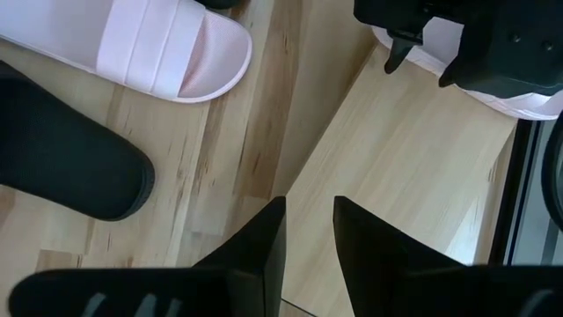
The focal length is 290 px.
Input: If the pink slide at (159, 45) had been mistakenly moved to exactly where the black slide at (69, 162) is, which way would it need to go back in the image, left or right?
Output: right
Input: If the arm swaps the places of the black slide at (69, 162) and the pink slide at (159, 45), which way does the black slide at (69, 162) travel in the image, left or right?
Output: right
